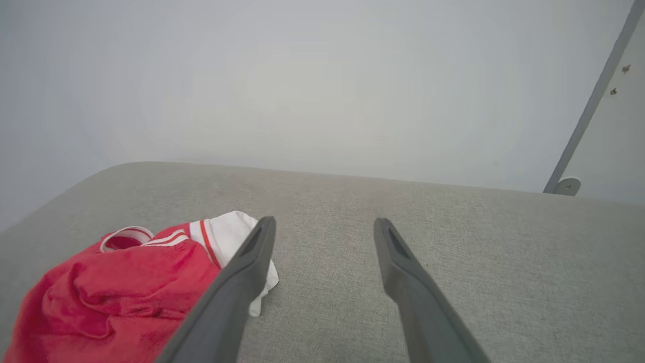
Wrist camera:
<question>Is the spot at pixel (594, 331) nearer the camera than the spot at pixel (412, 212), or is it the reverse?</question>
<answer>the spot at pixel (594, 331)</answer>
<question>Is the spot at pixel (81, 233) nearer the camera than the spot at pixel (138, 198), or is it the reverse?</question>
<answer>the spot at pixel (81, 233)</answer>
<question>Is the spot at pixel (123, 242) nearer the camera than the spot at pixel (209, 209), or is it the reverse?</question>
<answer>the spot at pixel (123, 242)</answer>
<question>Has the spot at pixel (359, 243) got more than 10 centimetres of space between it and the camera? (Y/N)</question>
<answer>Y</answer>
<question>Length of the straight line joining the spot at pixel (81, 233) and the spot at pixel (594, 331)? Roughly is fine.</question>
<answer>59 centimetres</answer>
